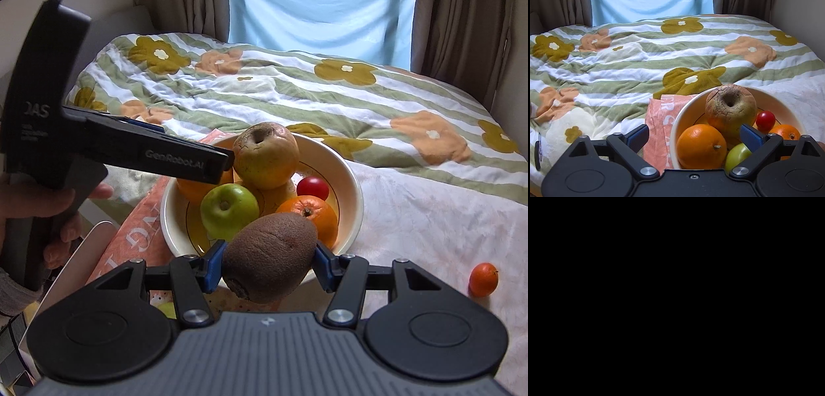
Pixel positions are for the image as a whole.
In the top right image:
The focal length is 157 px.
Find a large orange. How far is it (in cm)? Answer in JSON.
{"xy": [702, 146], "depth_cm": 15.9}
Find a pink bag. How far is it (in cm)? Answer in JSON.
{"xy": [660, 118], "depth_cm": 23.8}
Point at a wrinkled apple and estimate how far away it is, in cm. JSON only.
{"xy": [731, 108], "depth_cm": 18.9}
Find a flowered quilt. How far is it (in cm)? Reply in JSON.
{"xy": [635, 62], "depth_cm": 68.5}
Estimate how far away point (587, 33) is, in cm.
88.7
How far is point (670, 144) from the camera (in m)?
0.181
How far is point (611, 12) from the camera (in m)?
1.133
